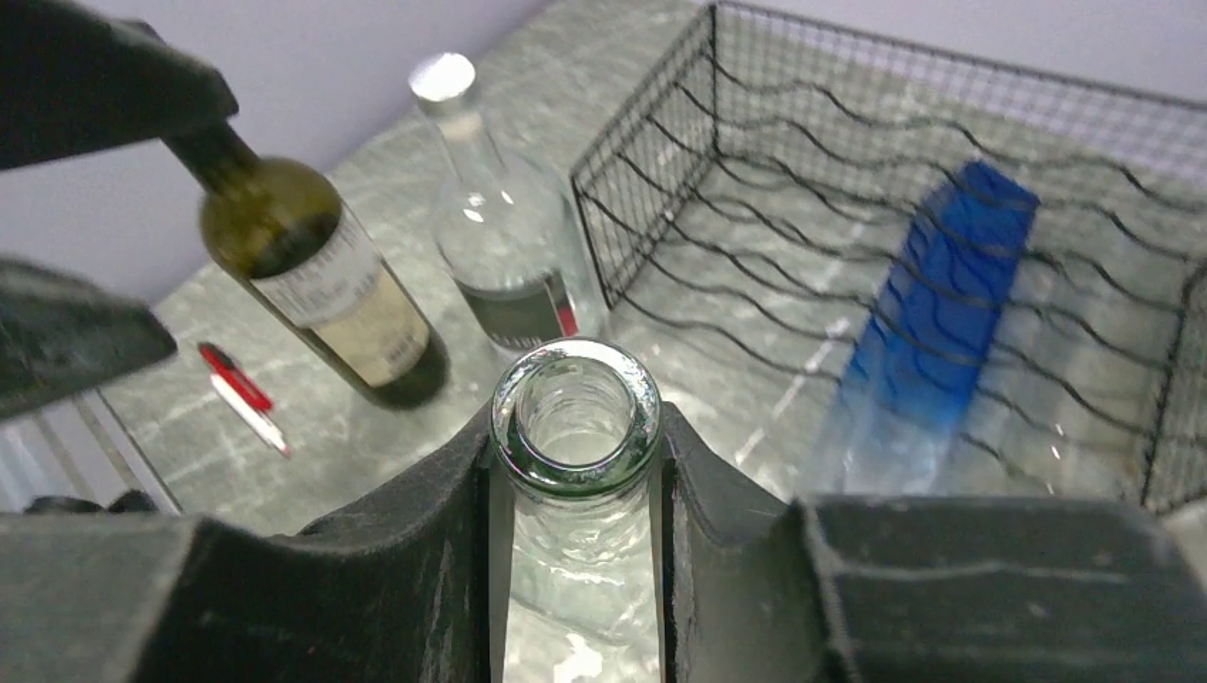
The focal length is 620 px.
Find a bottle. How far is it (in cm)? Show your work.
Position in the image: (286, 241)
Endpoints: (264, 307), (349, 212)
Apparent span = sqrt((349 - 264)^2 + (307 - 212)^2) = 127 px
Actual span: about 7.1 cm
Distance = focal length * actual span / apparent span = 620 * 7.1 / 127 = 34.7 cm
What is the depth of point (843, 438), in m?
0.375
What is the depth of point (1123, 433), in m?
0.396
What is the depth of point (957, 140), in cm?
54.6
